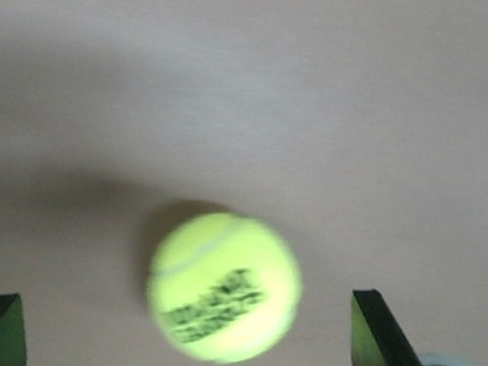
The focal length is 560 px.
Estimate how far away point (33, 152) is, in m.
0.277
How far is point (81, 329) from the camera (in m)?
0.285
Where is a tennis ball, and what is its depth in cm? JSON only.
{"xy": [226, 278], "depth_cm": 23.9}
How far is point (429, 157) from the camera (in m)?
0.325
